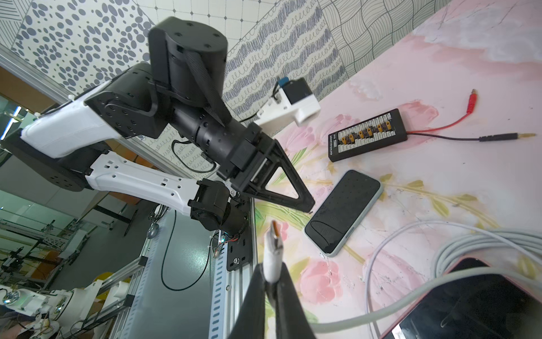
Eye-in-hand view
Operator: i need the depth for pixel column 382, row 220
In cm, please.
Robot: About 30.0 cm.
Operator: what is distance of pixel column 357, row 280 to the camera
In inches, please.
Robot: The depth is 10.9 in.
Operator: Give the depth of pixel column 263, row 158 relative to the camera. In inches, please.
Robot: Its depth is about 7.9 in.
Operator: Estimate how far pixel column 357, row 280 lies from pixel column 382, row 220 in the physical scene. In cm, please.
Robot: The distance is about 9.3 cm.
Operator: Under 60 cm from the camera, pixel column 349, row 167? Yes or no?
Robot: Yes.
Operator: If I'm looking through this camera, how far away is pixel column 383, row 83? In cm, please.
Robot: Depth: 45.7 cm.
